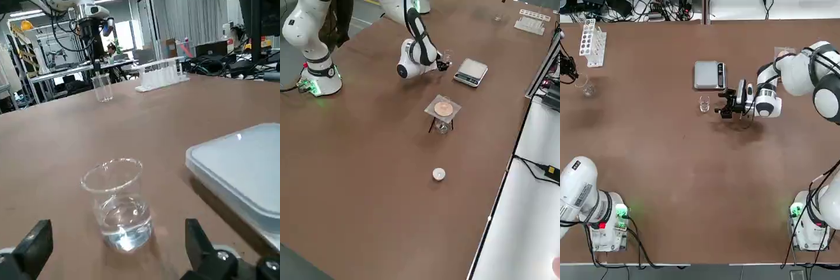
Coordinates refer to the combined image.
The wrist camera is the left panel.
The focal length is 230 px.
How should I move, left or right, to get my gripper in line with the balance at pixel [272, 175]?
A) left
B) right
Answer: B
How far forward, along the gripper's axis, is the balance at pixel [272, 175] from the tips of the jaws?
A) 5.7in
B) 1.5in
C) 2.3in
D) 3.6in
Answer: C
